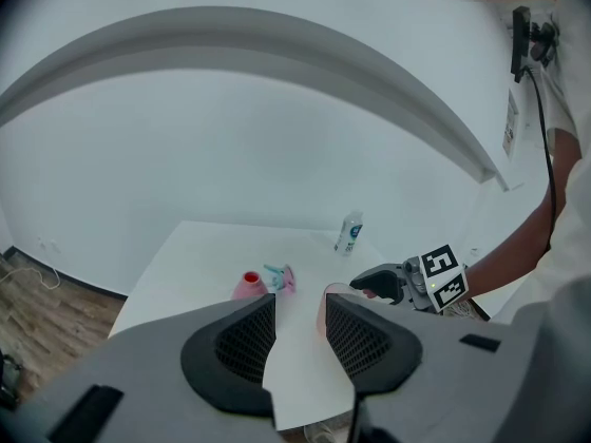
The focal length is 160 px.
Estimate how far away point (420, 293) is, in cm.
20.9
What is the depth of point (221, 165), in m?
0.543
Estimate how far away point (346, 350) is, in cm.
7.8
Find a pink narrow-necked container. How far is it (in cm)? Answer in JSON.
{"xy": [251, 286], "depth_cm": 20.9}
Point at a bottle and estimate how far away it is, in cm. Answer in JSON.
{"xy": [351, 225], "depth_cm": 52.4}
